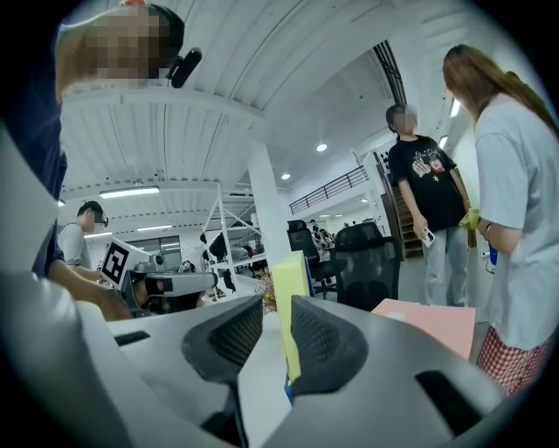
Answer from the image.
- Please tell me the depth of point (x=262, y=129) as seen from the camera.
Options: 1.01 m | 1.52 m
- 1.52 m
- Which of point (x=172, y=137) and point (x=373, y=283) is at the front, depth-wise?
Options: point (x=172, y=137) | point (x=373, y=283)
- point (x=373, y=283)
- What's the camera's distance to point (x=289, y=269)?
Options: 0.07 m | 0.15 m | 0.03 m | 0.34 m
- 0.15 m
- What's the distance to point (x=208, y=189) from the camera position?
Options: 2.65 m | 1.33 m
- 2.65 m
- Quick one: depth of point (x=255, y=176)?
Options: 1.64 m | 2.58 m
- 1.64 m
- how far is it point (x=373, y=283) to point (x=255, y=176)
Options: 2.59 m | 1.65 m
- 1.65 m
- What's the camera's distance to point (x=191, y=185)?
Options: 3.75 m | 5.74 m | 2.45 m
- 2.45 m
